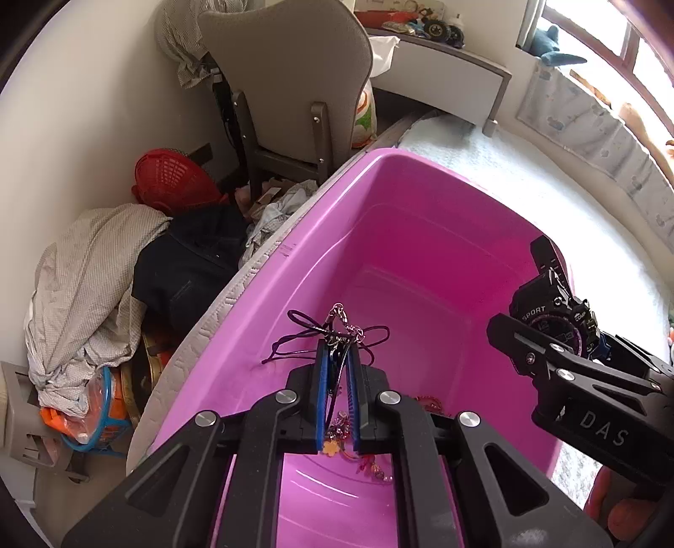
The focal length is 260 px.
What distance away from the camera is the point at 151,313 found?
52.1 cm

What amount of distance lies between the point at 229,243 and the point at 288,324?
0.460m

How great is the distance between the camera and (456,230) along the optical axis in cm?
26.5

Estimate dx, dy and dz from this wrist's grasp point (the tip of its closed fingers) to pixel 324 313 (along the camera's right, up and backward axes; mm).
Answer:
(-15, -2, -168)

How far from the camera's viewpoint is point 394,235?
0.313 metres

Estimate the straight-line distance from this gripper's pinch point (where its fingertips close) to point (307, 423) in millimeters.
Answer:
63

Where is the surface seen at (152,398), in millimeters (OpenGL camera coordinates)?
(-267, -169, -273)

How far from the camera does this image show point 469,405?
10.16 inches

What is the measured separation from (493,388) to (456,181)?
0.226 meters

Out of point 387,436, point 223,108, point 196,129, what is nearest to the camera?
point 387,436

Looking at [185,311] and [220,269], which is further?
[220,269]

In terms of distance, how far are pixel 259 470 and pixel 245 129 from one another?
0.811m

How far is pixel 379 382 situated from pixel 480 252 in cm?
24.6

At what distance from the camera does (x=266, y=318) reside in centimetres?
16.1

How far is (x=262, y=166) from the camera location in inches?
29.83

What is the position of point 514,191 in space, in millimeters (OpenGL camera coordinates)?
(459, 235, -526)

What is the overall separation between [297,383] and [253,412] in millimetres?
23

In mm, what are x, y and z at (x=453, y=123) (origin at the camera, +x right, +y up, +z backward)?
(367, 503, -645)

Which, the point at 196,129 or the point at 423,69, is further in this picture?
the point at 196,129

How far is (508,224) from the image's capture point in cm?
22.3

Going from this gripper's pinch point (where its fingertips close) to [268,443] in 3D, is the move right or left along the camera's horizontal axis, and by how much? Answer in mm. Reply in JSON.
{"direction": "left", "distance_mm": 17}

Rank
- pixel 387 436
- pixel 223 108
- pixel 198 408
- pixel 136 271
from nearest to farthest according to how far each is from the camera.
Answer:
pixel 387 436
pixel 198 408
pixel 136 271
pixel 223 108

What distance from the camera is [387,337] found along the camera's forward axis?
328mm

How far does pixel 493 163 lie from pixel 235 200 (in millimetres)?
957

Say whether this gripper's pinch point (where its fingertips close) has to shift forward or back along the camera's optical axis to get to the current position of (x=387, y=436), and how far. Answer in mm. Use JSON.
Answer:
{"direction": "back", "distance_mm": 66}

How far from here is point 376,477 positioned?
241mm

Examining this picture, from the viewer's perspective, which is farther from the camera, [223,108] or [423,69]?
[223,108]
